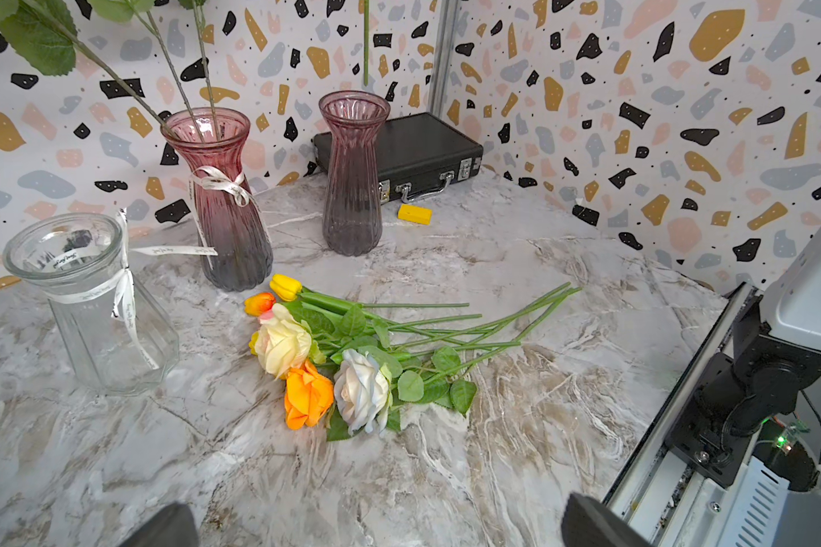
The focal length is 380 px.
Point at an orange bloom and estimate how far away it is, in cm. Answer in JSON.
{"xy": [308, 398], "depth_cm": 42.1}
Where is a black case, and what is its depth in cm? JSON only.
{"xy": [426, 156], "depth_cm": 74.3}
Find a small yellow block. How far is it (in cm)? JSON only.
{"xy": [411, 213], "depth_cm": 70.4}
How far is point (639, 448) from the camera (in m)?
0.46
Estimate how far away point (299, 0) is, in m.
0.65
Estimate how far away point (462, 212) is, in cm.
74.7
